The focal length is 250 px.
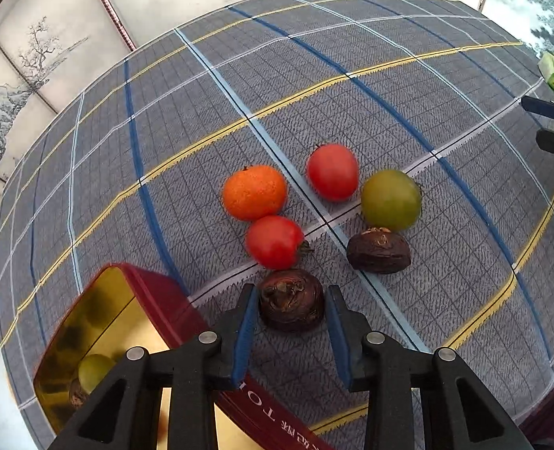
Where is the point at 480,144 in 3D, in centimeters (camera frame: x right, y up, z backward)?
(17.7, 7.2, -15.0)

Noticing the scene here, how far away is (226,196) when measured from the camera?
13.3cm

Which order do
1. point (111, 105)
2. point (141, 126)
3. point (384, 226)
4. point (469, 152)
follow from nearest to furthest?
point (384, 226), point (469, 152), point (141, 126), point (111, 105)

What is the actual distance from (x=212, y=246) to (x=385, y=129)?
0.153m

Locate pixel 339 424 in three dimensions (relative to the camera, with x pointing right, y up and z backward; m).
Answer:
(0.035, -0.117, -0.104)

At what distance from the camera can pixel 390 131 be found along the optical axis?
0.164 metres

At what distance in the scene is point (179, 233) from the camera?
0.523 ft

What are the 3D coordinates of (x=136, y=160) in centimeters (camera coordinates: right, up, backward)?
(-13.0, 5.9, -19.3)

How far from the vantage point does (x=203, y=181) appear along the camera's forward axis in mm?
172

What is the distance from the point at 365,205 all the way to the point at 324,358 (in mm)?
88

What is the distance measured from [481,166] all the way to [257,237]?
18.6 centimetres

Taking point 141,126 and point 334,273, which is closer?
point 334,273

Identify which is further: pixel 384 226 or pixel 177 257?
pixel 177 257

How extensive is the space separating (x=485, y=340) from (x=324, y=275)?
120 mm

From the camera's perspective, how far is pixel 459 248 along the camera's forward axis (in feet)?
0.417

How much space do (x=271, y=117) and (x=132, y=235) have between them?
0.144m

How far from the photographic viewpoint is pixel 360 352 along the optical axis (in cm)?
6.8

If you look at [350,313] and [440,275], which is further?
[440,275]

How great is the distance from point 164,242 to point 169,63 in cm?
25.2

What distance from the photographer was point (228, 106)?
19.6 centimetres

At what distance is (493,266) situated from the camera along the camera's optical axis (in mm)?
117

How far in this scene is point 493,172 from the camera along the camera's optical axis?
0.458ft

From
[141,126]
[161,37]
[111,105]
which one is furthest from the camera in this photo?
[161,37]
